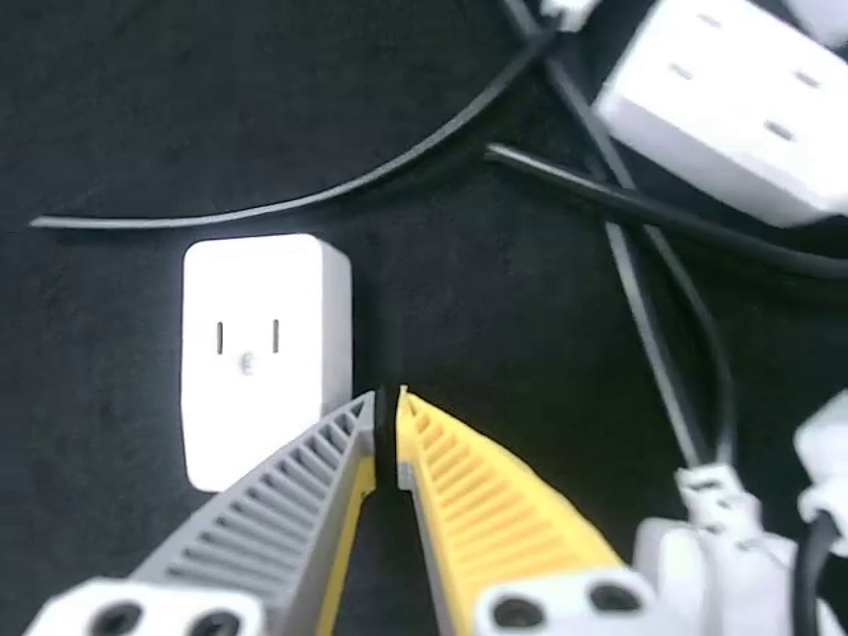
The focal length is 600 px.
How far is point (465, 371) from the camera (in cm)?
13.1
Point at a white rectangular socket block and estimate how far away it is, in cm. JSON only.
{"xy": [266, 298], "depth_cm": 11.1}
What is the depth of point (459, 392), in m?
0.131
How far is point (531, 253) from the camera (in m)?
0.132
